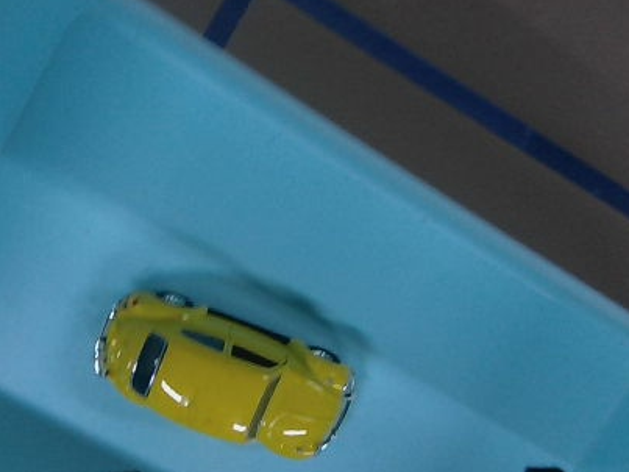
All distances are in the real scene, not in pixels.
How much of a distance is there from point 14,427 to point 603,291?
27.4 cm

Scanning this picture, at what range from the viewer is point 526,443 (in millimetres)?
346

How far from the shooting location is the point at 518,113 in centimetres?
31.6

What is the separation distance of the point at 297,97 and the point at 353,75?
0.083ft

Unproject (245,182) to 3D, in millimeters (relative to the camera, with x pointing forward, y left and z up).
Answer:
(305, 29, 23)

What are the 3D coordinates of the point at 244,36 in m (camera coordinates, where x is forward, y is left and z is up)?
(0.295, 0.029, 0.082)

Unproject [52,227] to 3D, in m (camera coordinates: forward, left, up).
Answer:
(0.302, 0.112, 0.004)

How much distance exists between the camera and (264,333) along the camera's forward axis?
1.022 feet

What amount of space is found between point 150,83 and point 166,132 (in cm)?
2.0

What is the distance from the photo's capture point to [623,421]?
13.59 inches

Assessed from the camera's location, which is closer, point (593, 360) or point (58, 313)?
point (58, 313)

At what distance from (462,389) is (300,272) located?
9.5cm

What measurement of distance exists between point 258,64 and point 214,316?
107mm

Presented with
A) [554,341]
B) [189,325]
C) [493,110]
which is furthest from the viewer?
[554,341]

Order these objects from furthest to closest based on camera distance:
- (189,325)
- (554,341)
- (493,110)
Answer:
(554,341) → (493,110) → (189,325)

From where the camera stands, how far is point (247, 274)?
315 millimetres

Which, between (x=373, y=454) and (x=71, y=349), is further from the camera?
(x=373, y=454)

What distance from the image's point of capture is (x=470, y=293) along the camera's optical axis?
0.327 meters

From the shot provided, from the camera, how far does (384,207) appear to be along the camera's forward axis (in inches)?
12.37

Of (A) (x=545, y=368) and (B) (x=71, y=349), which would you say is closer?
(B) (x=71, y=349)

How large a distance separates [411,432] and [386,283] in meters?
0.074

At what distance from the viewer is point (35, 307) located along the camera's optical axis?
310mm

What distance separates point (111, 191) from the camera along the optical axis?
0.301 m
